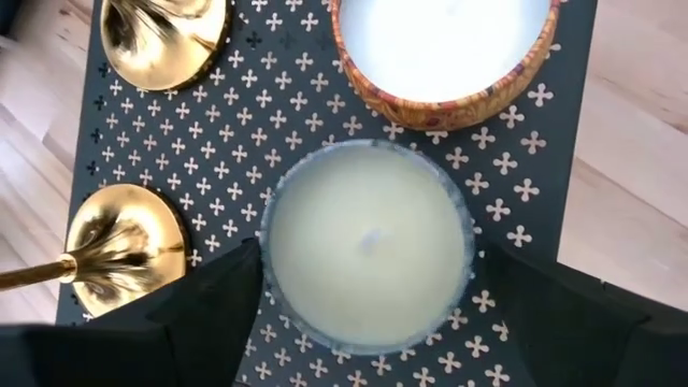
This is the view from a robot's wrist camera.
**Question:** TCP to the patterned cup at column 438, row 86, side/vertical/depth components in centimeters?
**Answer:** right by 1.4 cm; up by 5.2 cm; back by 0.1 cm

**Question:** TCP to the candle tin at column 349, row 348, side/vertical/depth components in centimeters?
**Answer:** left by 0.9 cm; down by 1.3 cm; back by 2.5 cm

